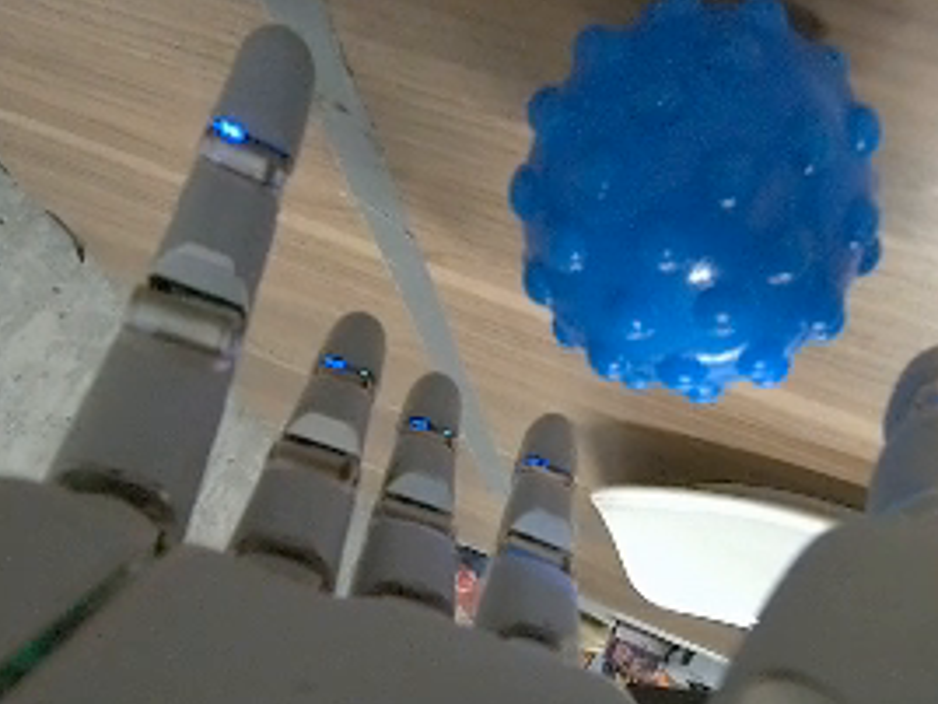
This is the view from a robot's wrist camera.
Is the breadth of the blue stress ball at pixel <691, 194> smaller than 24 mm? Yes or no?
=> no
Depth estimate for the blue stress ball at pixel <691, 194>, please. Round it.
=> about 11 cm
